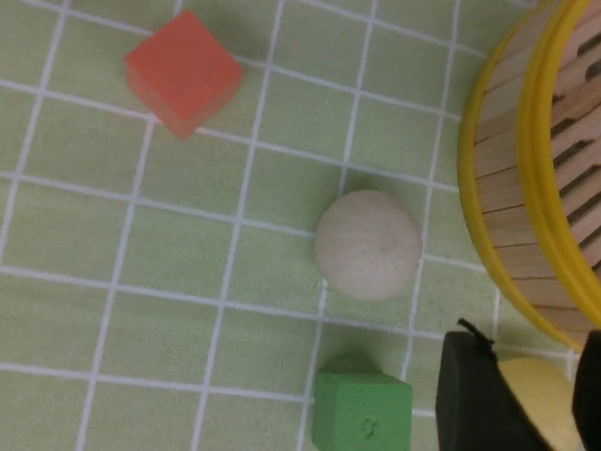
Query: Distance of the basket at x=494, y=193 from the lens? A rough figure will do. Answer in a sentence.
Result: Its depth is about 27 centimeters.
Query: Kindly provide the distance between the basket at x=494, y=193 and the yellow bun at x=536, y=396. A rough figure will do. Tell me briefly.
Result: approx 10 centimeters
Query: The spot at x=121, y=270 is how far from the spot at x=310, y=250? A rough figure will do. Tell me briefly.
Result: Roughly 9 centimeters in a straight line.
